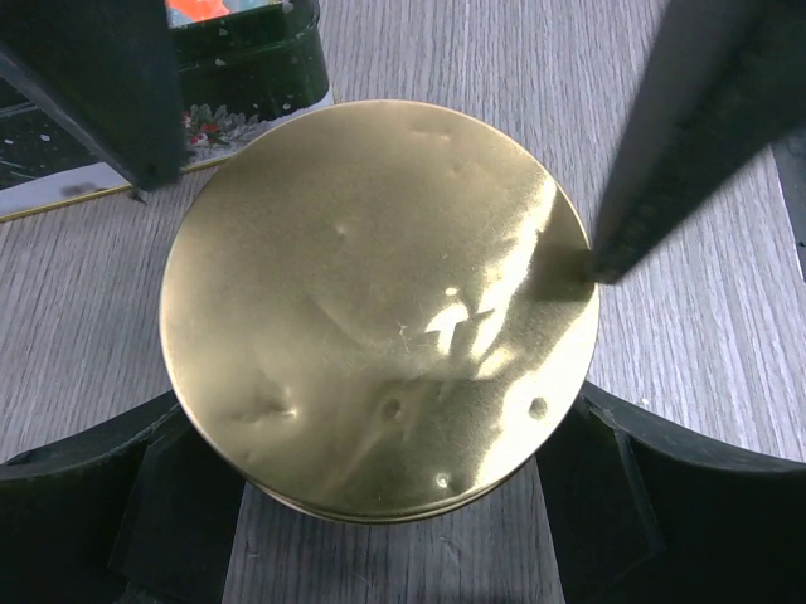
the round gold tin at pixel [378, 308] width (real): 8.1 centimetres
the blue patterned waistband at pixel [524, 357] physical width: no blue patterned waistband in this image
